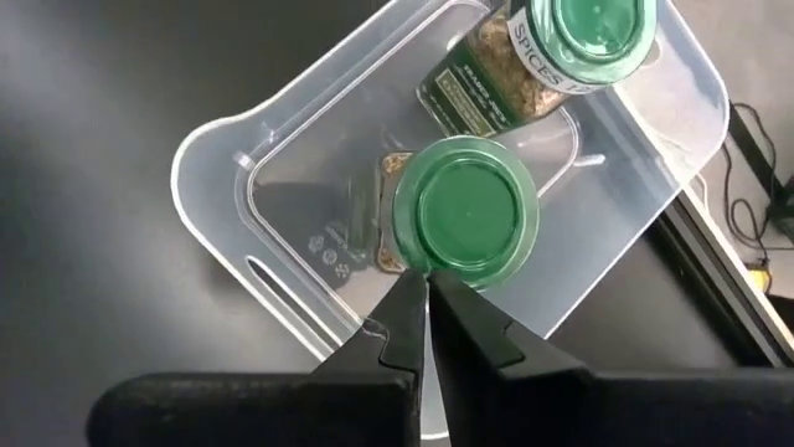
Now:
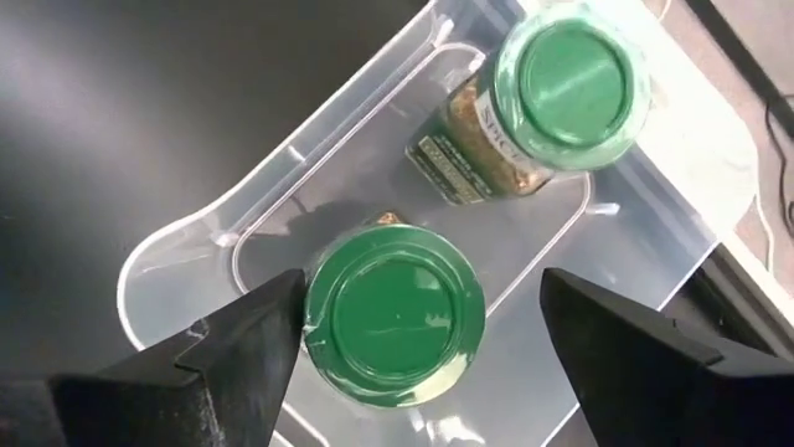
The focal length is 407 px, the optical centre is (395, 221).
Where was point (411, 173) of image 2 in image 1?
[419, 116]
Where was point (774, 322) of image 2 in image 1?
[725, 269]
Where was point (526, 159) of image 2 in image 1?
[552, 71]
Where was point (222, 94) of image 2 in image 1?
[242, 27]
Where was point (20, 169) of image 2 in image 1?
[32, 84]
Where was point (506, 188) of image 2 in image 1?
[523, 112]
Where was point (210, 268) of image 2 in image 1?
[224, 195]
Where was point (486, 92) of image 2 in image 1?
[522, 9]
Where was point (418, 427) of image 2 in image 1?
hidden
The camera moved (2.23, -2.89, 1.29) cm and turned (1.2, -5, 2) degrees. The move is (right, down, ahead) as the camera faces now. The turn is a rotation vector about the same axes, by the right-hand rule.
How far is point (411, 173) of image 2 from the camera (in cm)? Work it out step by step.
Match in image 1: (419, 116)
Lens distortion: small
With the camera's turn undone = (419, 116) rotated by (-1.2, 5, -2) degrees = (451, 123)
Parallax in y = 123 − 173 = -50 px
Pixels from centre = 123 − 221 = -98 px
Depth = (focal length × move down − pixels from centre × move ahead) / parallax = (407 × (-2.89) − (-98) × 1.29) / (-50) = (-1176.23 − (-126.42)) / (-50) = -1049.81 / (-50) = 21.0 cm
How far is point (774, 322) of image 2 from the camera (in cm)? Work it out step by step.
Match in image 1: (725, 269)
Lens distortion: small
With the camera's turn undone = (725, 269) rotated by (-1.2, 5, -2) degrees = (791, 269)
Parallax in y = 269 − 322 = -53 px
Pixels from centre = 269 − 221 = 48 px
Depth = (focal length × move down − pixels from centre × move ahead) / parallax = (407 × (-2.89) − 48 × 1.29) / (-53) = (-1176.23 − 61.92) / (-53) = -1238.15 / (-53) = 23.4 cm
